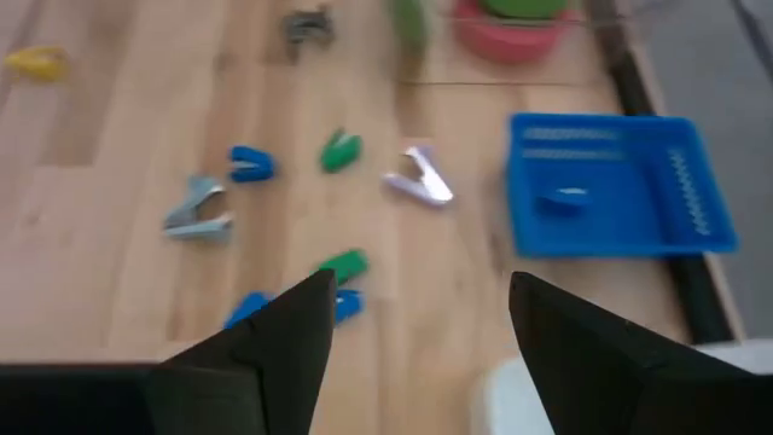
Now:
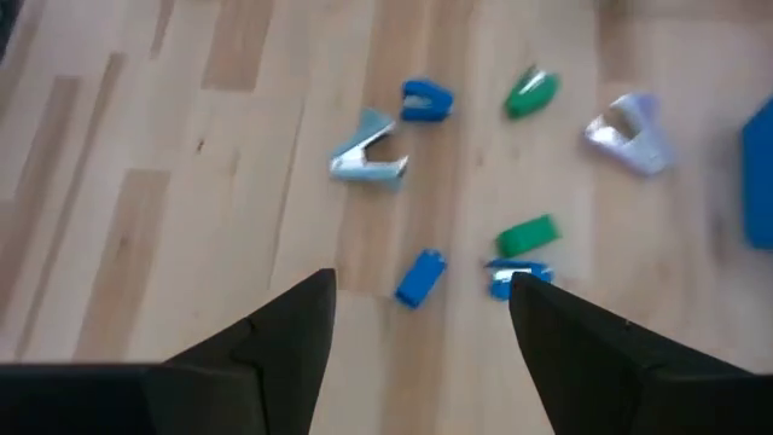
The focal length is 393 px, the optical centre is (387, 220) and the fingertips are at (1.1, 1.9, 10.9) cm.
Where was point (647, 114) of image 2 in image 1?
[431, 158]
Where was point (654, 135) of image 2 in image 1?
[438, 174]
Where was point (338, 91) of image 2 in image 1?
[175, 161]
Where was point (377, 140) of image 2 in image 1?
[207, 200]
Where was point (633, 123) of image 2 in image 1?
[420, 166]
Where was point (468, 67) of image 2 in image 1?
[291, 132]
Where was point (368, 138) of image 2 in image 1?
[199, 198]
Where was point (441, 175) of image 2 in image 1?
[269, 225]
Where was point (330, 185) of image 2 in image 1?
[165, 244]
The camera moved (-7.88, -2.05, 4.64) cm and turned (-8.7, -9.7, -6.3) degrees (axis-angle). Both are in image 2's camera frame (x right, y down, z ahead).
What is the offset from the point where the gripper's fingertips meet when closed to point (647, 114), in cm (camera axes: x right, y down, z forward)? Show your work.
In image 1: (431, 158)
Lens distortion: small
Corrected for the turn = (431, 158) rotated by (8.7, 9.7, 6.3) degrees = (514, 101)
Disparity in x = 514 − 647 = -133 px
Pixels from centre = 514 − 387 = 127 px
Depth = (focal length × move right − pixels from centre × move ahead) / disparity = (393 × (-7.88) − 127 × 4.64) / (-133) = (-3096.84 − 589.28) / (-133) = -3686.12 / (-133) = 27.7 cm
Right of the camera ≈ 18.6 cm
Down from the camera ≈ -7.6 cm
From the fingertips = (right, down, depth) − fingertips = (18.6, -7.6, 27.7) − (1.1, 1.9, 10.9) = (17.5, -9.5, 16.8) cm
If I closed now, would that point be between the fingertips? no
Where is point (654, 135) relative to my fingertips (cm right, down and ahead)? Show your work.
In image 1: (438, 174)
Lens distortion: small
Corrected for the turn = (438, 174) rotated by (8.7, 9.7, 6.3) degrees = (519, 119)
Disparity in x = 519 − 654 = -135 px
Pixels from centre = 519 − 387 = 132 px
Depth = (focal length × move right − pixels from centre × move ahead) / disparity = (393 × (-7.88) − 132 × 4.64) / (-135) = (-3096.84 − 612.48) / (-135) = -3709.32 / (-135) = 27.5 cm
Right of the camera = (x − centre x) × depth / focal length = (654 − 387) × 27.5 / 393 = 18.7 cm
Down from the camera = (y − centre y) × depth / focal length = (135 − 220) × 27.5 / 393 = -5.9 cm
From the fingertips = (right, down, depth) − fingertips = (18.7, -5.9, 27.5) − (1.1, 1.9, 10.9) = (17.6, -7.8, 16.6) cm
If I closed now, would that point be between the fingertips? no
